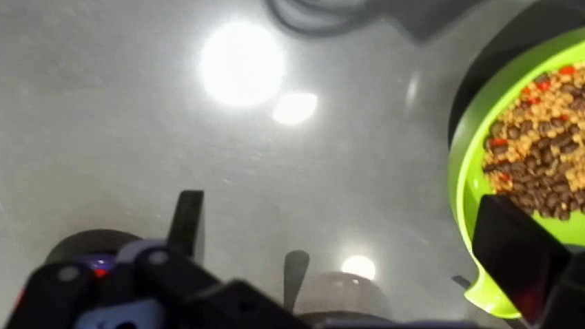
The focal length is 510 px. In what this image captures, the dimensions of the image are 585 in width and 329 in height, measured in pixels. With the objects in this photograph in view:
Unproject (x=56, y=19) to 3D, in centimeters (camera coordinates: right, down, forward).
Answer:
(-18.2, -11.2, 37.6)

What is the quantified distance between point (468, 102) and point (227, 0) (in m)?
0.192

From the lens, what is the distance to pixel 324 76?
382mm

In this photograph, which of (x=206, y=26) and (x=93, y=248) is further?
(x=93, y=248)

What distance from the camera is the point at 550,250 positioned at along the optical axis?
13.2cm

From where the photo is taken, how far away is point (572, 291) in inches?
4.05

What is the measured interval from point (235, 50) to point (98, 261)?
0.216 m

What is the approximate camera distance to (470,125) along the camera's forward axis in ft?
1.023

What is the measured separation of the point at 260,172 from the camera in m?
0.416

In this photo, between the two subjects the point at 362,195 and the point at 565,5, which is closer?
the point at 565,5

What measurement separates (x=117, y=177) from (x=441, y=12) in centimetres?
28.7

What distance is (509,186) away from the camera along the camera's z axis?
1.274 feet

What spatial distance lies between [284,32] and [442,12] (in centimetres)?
11.1

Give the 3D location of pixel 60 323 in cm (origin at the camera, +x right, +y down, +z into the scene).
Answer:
(-4.2, 2.9, 8.9)

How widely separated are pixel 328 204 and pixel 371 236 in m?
0.046

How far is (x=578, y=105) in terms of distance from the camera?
36.6cm

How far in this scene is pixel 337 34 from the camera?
14.57 inches

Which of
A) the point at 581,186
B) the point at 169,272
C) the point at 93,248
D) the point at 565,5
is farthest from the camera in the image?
the point at 93,248

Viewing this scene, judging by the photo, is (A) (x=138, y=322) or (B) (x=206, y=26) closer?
(A) (x=138, y=322)

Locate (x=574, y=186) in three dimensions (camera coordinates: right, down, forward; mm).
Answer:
(204, 16, 387)

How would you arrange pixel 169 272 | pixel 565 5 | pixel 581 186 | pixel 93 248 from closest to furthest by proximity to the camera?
pixel 169 272 → pixel 565 5 → pixel 581 186 → pixel 93 248

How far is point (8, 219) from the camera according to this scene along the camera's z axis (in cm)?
44.6

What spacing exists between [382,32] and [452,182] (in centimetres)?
12.1
